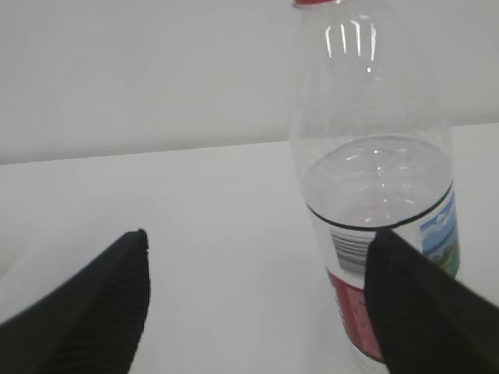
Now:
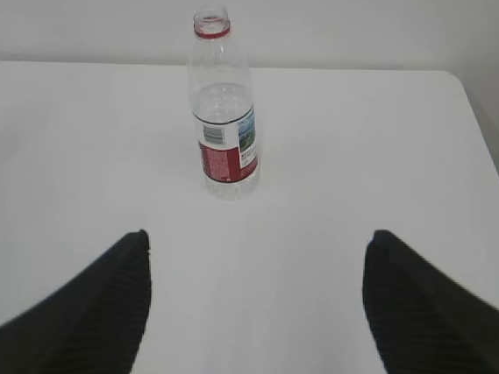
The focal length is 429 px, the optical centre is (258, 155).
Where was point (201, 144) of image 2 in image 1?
[334, 278]
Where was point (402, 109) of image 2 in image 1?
out of view
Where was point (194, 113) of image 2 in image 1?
[310, 206]
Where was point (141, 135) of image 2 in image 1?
[245, 253]
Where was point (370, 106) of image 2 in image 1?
out of view
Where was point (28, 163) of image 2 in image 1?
hidden
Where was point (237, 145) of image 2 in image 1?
hidden
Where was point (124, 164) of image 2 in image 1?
[213, 305]
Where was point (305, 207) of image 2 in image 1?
out of view
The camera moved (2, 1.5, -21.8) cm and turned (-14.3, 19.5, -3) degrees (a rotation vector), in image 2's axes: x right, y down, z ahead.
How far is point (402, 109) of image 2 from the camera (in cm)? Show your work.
Same point in image 1: out of view, so can't triangulate
Depth ≈ 56.4 cm
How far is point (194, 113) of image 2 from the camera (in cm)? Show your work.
Same point in image 1: (310, 206)
Lens distortion: small
Without the rotation = (310, 206) rotated by (14.3, -19.5, 3) degrees = (162, 96)
Disparity in x = 162 - 194 = -32 px
Pixels from centre = 162 - 258 = -96 px
Depth = (focal length · move right - pixels from centre · move ahead) / disparity = (429 · 2 - (-96) · (-21.8)) / (-32) = (858 - 2092.8) / (-32) = -1234.8 / (-32) = 38.6 cm
